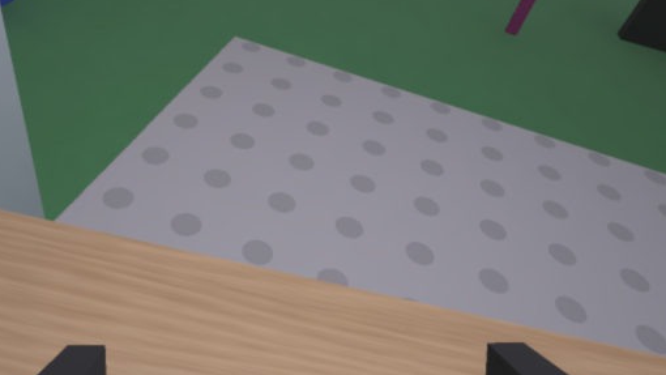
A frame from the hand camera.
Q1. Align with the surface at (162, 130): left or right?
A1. left

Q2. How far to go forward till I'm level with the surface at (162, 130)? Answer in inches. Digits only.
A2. 10

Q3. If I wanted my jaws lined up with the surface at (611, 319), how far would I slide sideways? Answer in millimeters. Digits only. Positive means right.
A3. 214

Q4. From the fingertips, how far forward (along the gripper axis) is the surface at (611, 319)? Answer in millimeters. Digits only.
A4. 174

